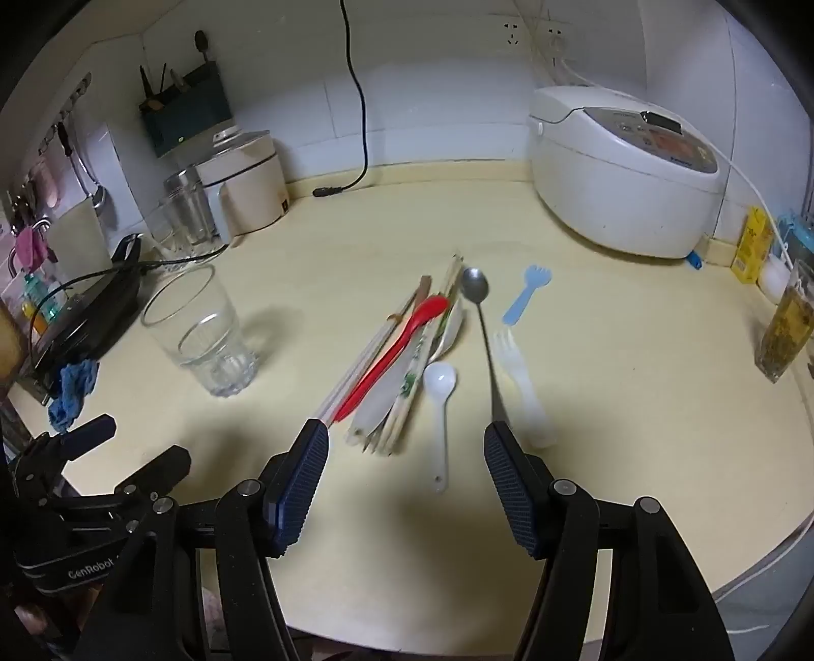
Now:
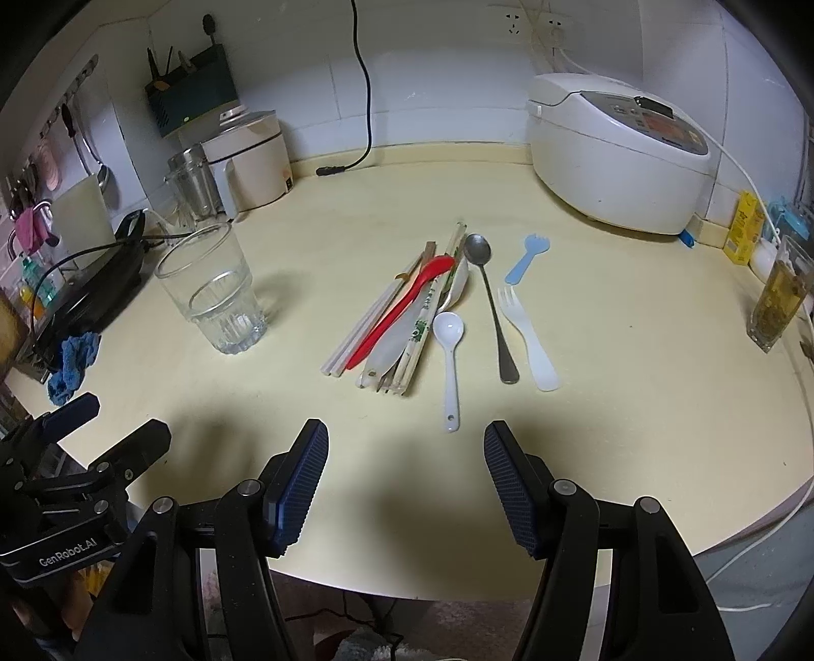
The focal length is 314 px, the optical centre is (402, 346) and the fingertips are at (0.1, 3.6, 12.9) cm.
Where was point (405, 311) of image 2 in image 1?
[395, 360]
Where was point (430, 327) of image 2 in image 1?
[420, 379]
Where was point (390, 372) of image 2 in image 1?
[378, 429]
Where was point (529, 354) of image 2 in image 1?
[524, 407]
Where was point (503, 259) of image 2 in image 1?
[501, 296]
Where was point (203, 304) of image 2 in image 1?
[192, 348]
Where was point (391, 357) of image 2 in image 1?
[378, 414]
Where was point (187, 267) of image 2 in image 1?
[172, 317]
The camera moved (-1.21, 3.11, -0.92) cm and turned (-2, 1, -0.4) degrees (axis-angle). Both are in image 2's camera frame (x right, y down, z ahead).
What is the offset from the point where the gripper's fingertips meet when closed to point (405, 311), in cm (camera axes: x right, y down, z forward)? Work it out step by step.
Same point in image 1: (395, 360)
Lens distortion: small
Without the rotation = (395, 360) rotated by (2, -1, 0.4) degrees = (389, 349)
Parallax in y = 349 - 311 = 38 px
Pixels from centre = 349 - 346 = 3 px
Depth = (focal length * move down - pixels from centre * move ahead) / parallax = (314 * 3.11 - 3 * (-0.92)) / 38 = (976.54 - (-2.76)) / 38 = 979.3 / 38 = 25.8 cm
Right of the camera = (x - centre x) * depth / focal length = (405 - 402) * 25.8 / 314 = 0.2 cm
Down from the camera = (y - centre y) * depth / focal length = (311 - 346) * 25.8 / 314 = -2.9 cm
From the fingertips = (right, down, depth) - fingertips = (0.2, -2.9, 25.8) - (0.1, 3.6, 12.9) = (0.1, -6.5, 12.9) cm
Would the fingertips close on that exact spot? no
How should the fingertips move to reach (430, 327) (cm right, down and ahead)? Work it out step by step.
Same point in image 1: (420, 379)
Lens distortion: small
Without the rotation = (420, 379) rotated by (2, -1, 0.4) degrees = (414, 368)
Parallax in y = 368 - 327 = 41 px
Pixels from centre = 368 - 346 = 22 px
Depth = (focal length * move down - pixels from centre * move ahead) / parallax = (314 * 3.11 - 22 * (-0.92)) / 41 = (976.54 - (-20.24)) / 41 = 996.78 / 41 = 24.3 cm
Right of the camera = (x - centre x) * depth / focal length = (430 - 402) * 24.3 / 314 = 2.2 cm
Down from the camera = (y - centre y) * depth / focal length = (327 - 346) * 24.3 / 314 = -1.5 cm
From the fingertips = (right, down, depth) - fingertips = (2.2, -1.5, 24.3) - (0.1, 3.6, 12.9) = (2.1, -5.1, 11.4) cm
Would the fingertips close on that exact spot? no
